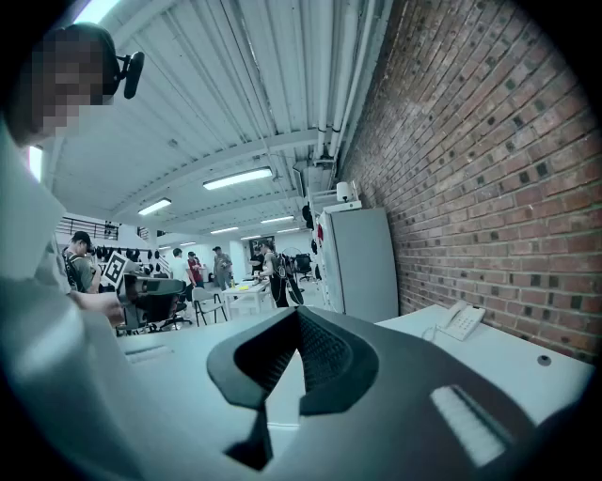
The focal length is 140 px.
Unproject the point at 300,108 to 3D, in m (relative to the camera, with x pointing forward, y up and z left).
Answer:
(1.378, 1.606, 0.004)

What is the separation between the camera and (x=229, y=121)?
1.374 meters

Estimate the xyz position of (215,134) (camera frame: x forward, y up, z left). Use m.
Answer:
(1.502, 1.422, 1.153)

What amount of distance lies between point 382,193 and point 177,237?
18.313 ft

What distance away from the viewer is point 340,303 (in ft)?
3.457

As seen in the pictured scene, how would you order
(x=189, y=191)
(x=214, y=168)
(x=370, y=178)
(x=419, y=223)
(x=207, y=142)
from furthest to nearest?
(x=189, y=191) > (x=214, y=168) > (x=207, y=142) > (x=370, y=178) > (x=419, y=223)

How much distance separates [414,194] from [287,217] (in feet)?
10.785

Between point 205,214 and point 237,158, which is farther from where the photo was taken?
point 205,214

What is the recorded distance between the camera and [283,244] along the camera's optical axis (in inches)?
158.21

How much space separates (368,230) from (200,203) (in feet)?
13.651

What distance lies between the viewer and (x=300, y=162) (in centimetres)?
232.9

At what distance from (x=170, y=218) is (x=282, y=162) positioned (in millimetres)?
4253

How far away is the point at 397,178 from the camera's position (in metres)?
0.930

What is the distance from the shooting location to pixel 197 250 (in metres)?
4.028

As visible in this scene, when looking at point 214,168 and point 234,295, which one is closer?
point 234,295

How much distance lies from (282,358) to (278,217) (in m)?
3.956

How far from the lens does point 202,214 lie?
376.2cm

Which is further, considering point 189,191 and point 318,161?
point 189,191

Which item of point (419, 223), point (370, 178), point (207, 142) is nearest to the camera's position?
point (419, 223)

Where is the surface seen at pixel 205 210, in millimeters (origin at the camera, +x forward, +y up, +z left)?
(3791, 858, 2880)

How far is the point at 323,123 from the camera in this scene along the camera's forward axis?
1.234 m

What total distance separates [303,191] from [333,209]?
2.101 meters

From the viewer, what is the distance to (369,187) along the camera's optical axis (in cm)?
144.7
